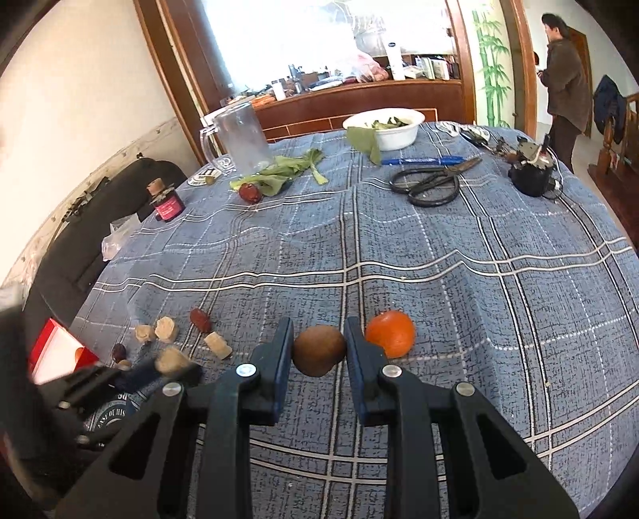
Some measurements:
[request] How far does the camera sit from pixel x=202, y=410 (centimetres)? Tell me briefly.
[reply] Maybe 6.2cm.
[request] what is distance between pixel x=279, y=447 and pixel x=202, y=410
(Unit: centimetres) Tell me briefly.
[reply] Around 10.3cm, point to point.
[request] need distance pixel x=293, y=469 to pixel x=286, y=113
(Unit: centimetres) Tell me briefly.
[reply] Straight line: 106.1cm.
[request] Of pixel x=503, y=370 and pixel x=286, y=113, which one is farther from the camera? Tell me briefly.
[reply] Pixel x=286, y=113 is deeper.
